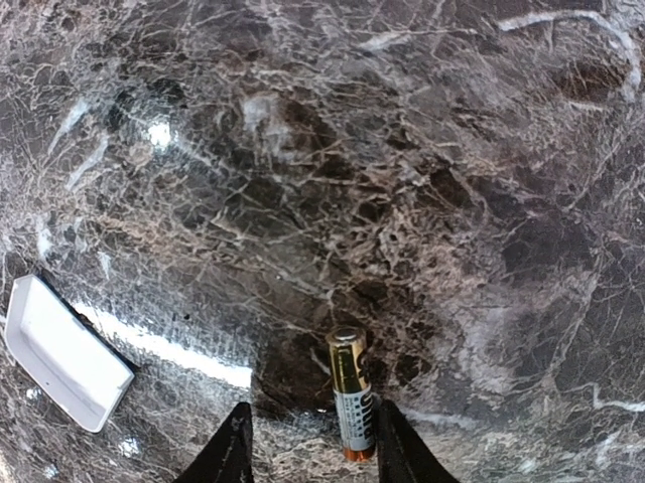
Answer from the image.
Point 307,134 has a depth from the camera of 0.083 m.
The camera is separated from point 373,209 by 0.085 m.
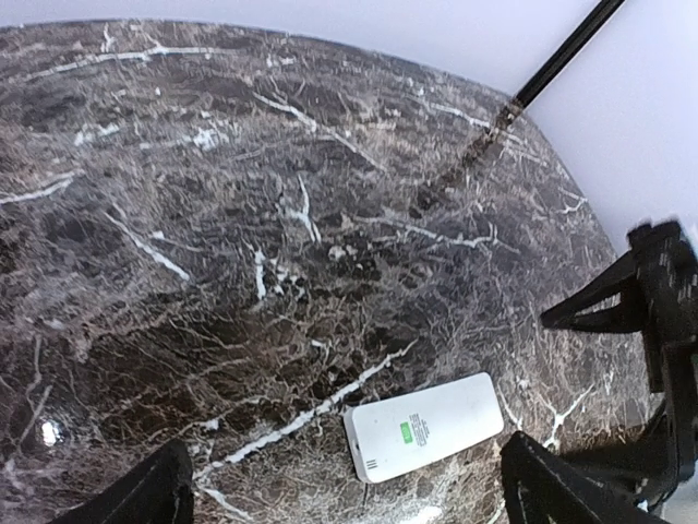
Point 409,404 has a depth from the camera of 0.251 m.
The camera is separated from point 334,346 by 0.270 m.
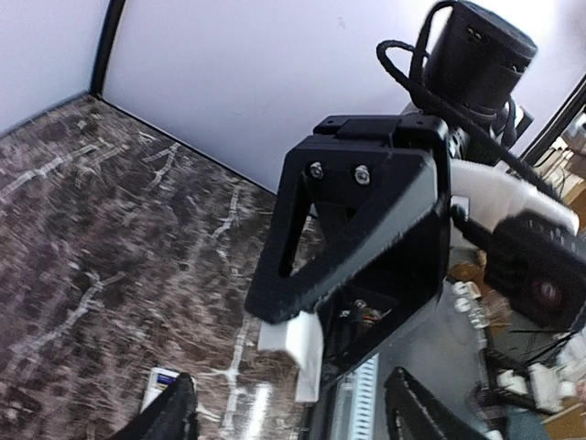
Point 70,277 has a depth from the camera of 0.357 m.
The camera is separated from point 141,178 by 0.547 m.
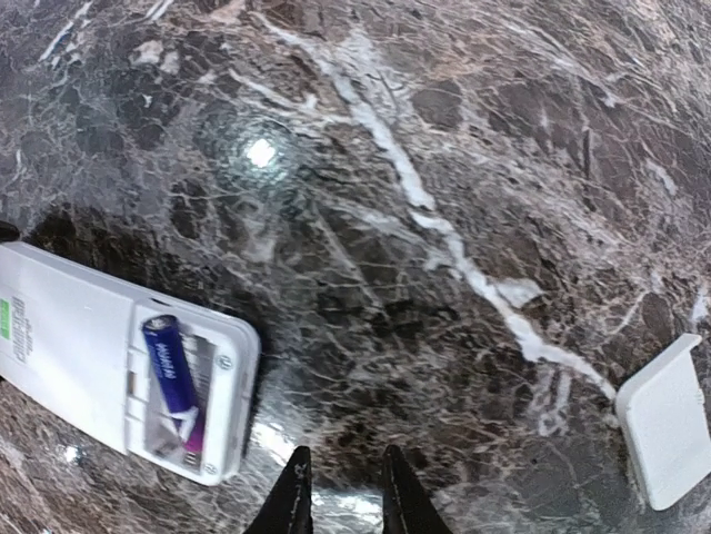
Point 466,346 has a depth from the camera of 0.103 m.
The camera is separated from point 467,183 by 0.103 m.
